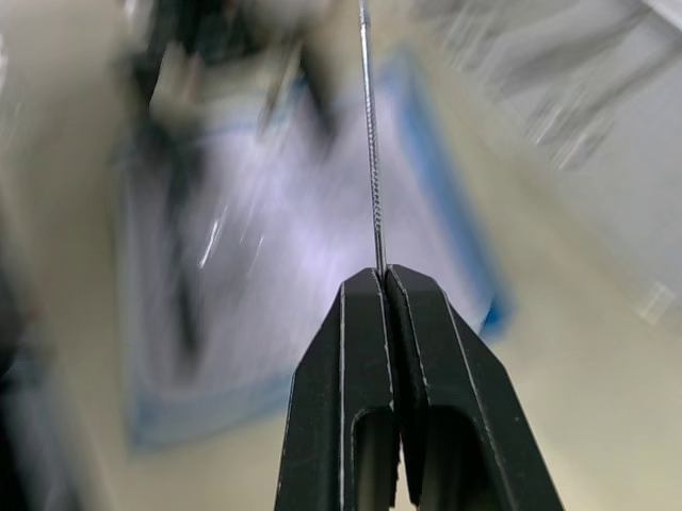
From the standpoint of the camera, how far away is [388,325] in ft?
0.232

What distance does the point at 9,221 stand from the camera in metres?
0.237

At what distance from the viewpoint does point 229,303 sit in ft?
0.689

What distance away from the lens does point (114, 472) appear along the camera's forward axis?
0.187 metres

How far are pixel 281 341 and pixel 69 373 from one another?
0.350 feet

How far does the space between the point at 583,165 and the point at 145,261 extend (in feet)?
0.835

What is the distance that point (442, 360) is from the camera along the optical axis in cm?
6.3

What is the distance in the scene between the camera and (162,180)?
9.34 inches

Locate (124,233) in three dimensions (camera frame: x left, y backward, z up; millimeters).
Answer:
(118, -226, 11)

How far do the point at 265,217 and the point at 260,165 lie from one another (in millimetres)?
34

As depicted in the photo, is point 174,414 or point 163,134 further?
point 163,134

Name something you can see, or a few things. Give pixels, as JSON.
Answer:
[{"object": "thin metal instrument", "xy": [372, 139]}]

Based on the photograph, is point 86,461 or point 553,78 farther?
point 553,78

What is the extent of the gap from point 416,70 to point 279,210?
0.130 m

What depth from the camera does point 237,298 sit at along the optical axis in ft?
0.692

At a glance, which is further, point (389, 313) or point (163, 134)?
point (163, 134)

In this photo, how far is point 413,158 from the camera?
0.237 meters

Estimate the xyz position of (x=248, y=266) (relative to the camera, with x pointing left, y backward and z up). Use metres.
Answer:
(0.048, -0.217, -0.007)
